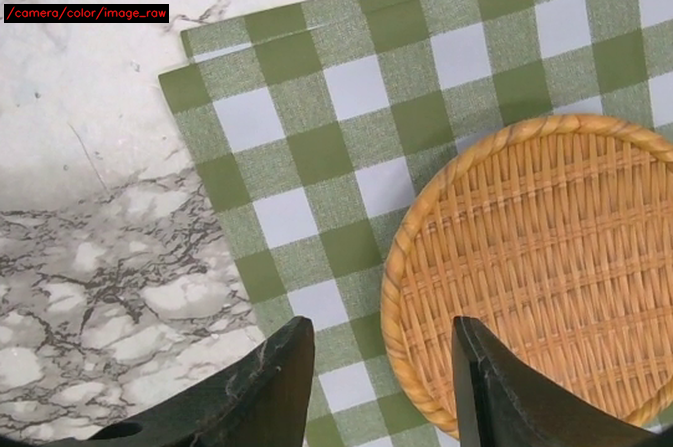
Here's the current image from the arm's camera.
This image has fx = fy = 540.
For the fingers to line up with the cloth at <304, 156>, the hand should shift 4.2 centimetres left.
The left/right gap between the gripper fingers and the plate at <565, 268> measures 8.6 centimetres right.
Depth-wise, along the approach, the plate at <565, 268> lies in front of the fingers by 9.1 centimetres.
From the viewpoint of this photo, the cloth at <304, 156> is 25.1 centimetres away.
